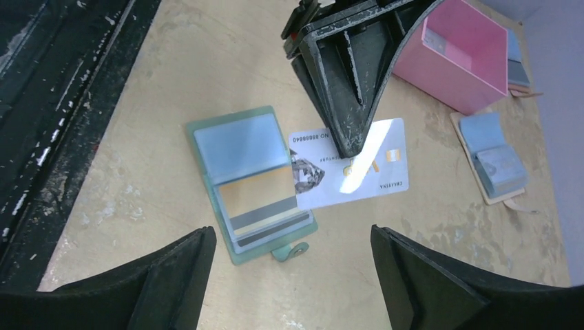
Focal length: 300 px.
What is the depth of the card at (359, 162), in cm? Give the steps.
Physical size: about 8.5 cm
Opposite edges: (293, 172), (406, 156)
Size in pixels = sqrt((406 - 293)^2 + (172 - 156)^2) = 114 px
Depth = focal length * physical size / size in pixels = 300 * 8.5 / 114 = 22.4 cm
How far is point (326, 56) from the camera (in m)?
0.19
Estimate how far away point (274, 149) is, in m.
0.35
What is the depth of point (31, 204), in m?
0.26
